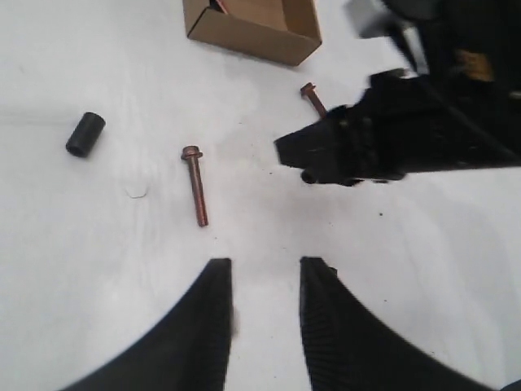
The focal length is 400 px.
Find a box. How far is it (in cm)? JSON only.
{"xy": [251, 24], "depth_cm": 43.0}
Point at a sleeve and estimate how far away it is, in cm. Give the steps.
Position in the image: (85, 134)
Opposite edges: (73, 156), (97, 114)
Apparent size = √((97 - 73)² + (156 - 114)²) = 48 px
Physical size ≈ 3.9 cm
Depth = focal length · physical size / apparent size = 400 · 3.9 / 48 = 32.5 cm
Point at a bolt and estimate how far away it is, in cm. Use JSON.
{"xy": [195, 186], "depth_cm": 36.5}
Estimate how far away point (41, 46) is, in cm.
35.2
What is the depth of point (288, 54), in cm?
49.0
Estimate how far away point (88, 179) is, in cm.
32.8
